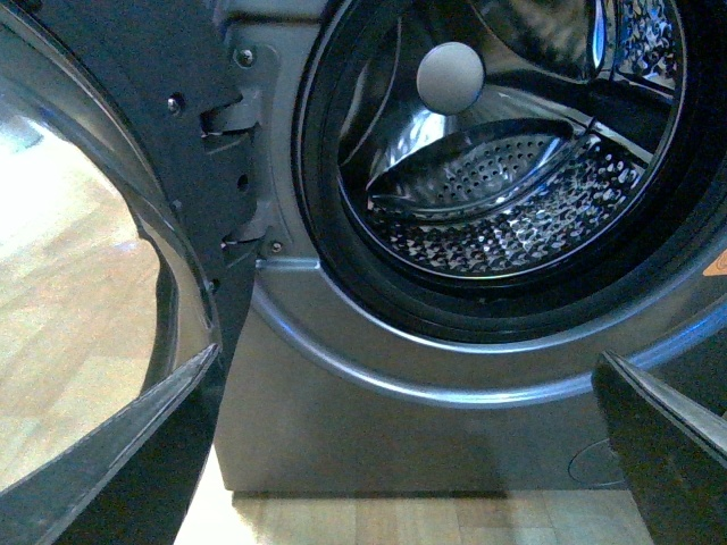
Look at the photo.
Depth comparison of the surface at [127, 112] and the surface at [520, 235]: the farther is the surface at [520, 235].
The z-distance from the camera to the surface at [102, 106] is 20 centimetres.
Relative to the camera, the surface at [648, 341] sits at a depth of 47 centimetres.
In this image, the depth of the surface at [492, 30] is roughly 71 centimetres.
